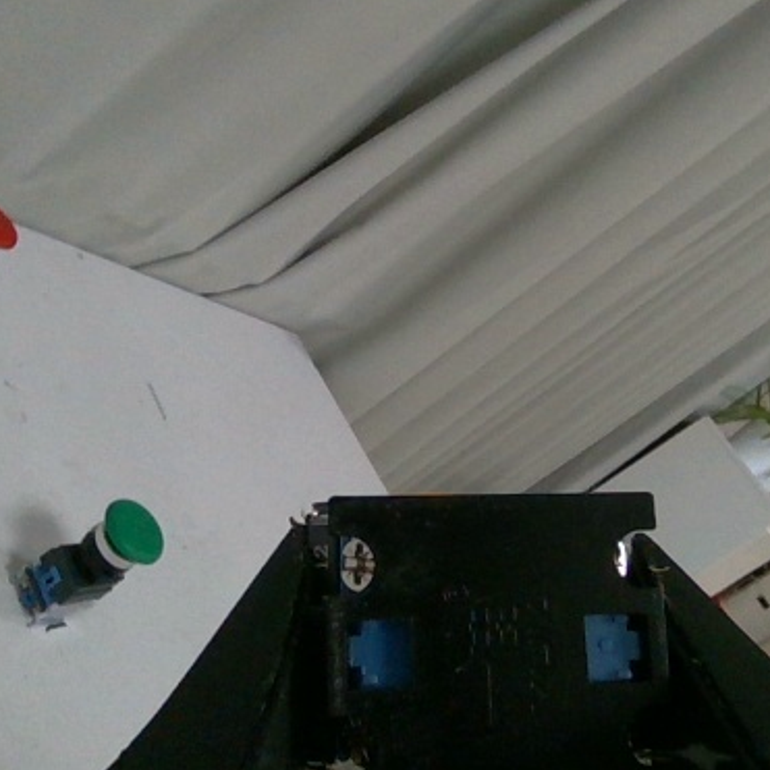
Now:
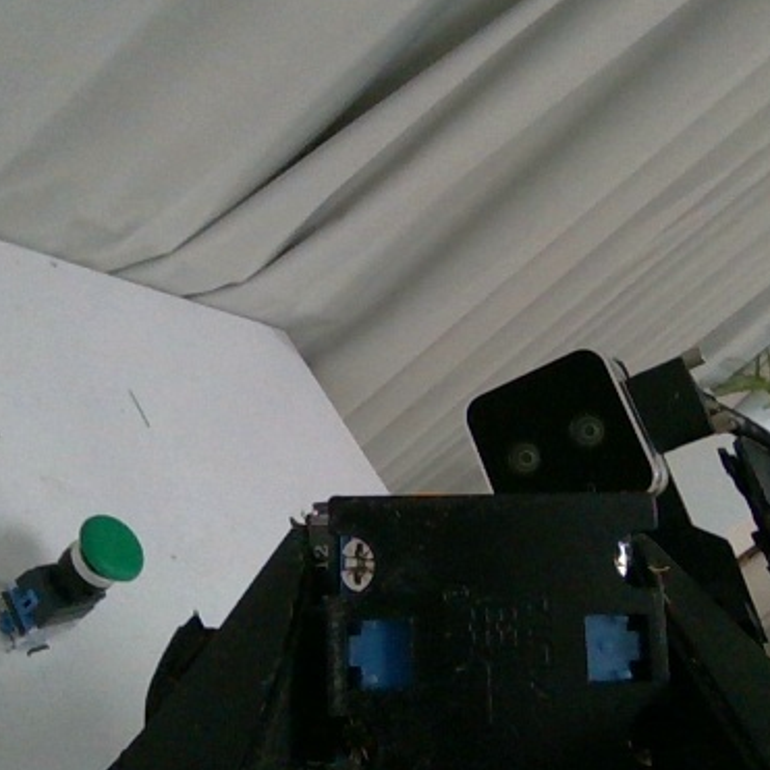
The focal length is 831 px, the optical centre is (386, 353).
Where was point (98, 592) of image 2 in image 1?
[118, 574]
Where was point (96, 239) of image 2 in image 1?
[123, 234]
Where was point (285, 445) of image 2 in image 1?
[294, 446]
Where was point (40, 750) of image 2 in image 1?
[56, 722]
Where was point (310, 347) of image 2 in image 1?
[321, 352]
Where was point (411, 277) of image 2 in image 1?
[425, 288]
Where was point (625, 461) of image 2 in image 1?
moved
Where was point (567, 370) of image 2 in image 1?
moved
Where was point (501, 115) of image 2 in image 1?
[523, 134]
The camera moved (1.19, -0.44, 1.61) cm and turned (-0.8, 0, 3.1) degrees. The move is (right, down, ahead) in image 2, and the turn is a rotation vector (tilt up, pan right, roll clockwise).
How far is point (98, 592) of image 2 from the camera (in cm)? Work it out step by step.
In image 1: (118, 574)
Lens distortion: small
Corrected for the turn = (118, 574) rotated by (0.8, 0, -3.1) degrees = (131, 576)
Parallax in x = 131 - 98 = 33 px
Pixels from centre = 131 - 386 = -255 px
Depth = (focal length * move right - pixels from centre * move ahead) / parallax = (831 * 1.19 - (-255) * 1.61) / 33 = (988.89 - (-410.55)) / 33 = 1399.44 / 33 = 42.4 cm
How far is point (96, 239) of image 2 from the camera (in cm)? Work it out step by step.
In image 1: (123, 234)
Lens distortion: small
Corrected for the turn = (123, 234) rotated by (0.8, 0, -3.1) degrees = (116, 237)
Parallax in x = 116 - 96 = 20 px
Pixels from centre = 116 - 386 = -270 px
Depth = (focal length * move right - pixels from centre * move ahead) / parallax = (831 * 1.19 - (-270) * 1.61) / 20 = (988.89 - (-434.7)) / 20 = 1423.59 / 20 = 71.2 cm
